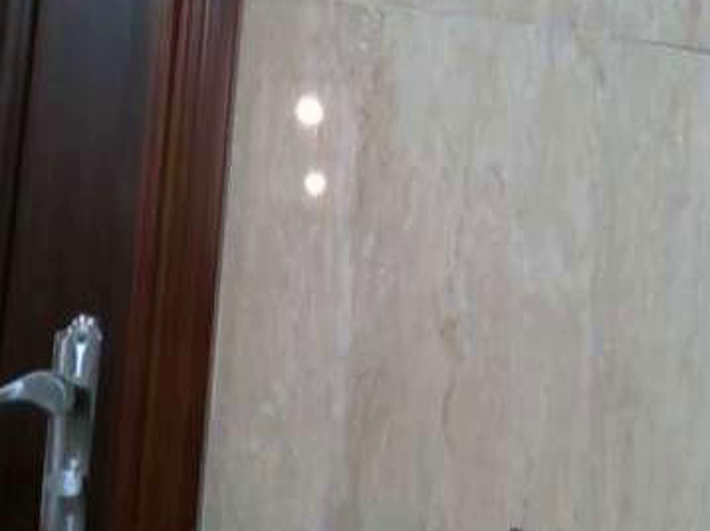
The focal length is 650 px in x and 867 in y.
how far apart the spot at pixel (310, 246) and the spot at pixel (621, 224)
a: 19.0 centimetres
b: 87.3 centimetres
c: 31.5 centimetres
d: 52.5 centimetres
a
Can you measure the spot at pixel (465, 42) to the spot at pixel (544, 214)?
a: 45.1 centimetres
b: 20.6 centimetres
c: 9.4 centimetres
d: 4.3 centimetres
c
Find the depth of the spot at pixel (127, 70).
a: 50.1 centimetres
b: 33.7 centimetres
a
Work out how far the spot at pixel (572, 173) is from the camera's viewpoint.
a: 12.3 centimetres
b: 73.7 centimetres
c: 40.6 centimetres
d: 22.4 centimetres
c
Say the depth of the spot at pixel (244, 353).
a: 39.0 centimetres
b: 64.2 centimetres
a
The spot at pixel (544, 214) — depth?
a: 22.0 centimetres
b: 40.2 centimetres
b
